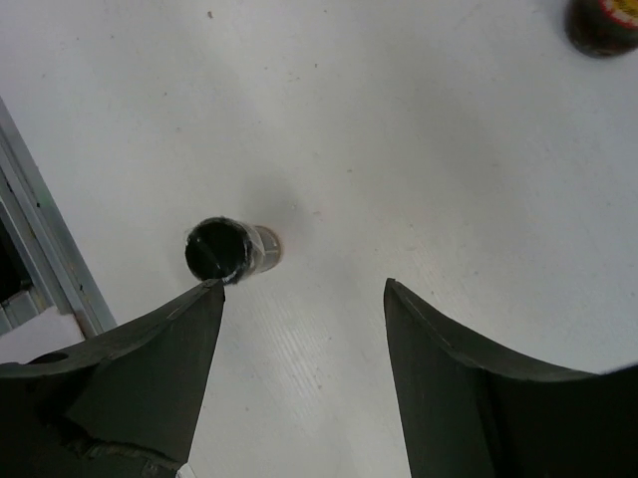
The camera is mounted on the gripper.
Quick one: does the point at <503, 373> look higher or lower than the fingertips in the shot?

lower

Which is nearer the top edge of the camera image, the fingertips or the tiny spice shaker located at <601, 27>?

the tiny spice shaker located at <601, 27>

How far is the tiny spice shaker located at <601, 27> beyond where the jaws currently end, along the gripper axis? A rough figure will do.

22cm

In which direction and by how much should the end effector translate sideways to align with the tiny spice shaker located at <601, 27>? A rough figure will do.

right: 21cm

